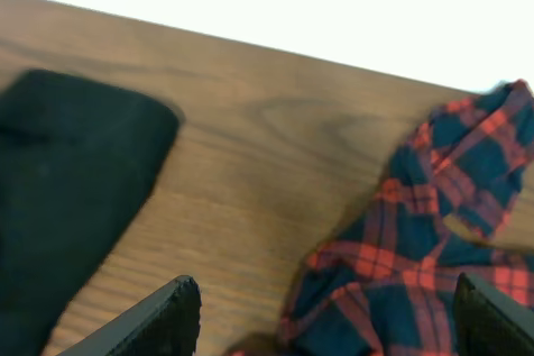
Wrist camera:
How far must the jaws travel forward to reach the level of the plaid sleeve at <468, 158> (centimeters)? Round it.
25 cm.
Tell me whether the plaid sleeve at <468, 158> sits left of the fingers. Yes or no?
No.
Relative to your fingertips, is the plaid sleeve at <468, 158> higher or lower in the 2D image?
Higher.
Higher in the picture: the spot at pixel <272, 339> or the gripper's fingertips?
The gripper's fingertips.
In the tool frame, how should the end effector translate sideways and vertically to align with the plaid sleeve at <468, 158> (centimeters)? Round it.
14 cm to the right and 8 cm down.
